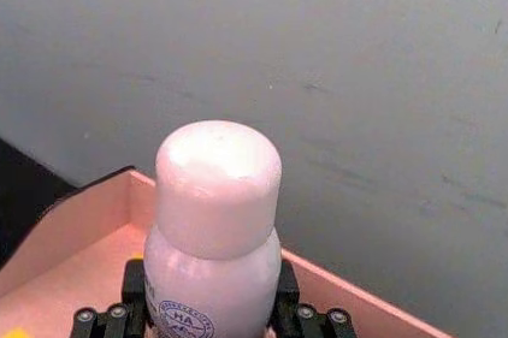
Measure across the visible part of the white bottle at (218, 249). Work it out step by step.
Physical size ~ 3.9 cm
Edge pixels: (145, 249), (279, 250)
Apparent size = sqrt((279 - 145)**2 + (250 - 249)**2) = 134 px
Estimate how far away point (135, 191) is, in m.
0.396
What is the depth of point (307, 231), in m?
0.401
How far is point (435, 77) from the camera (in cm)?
30.1
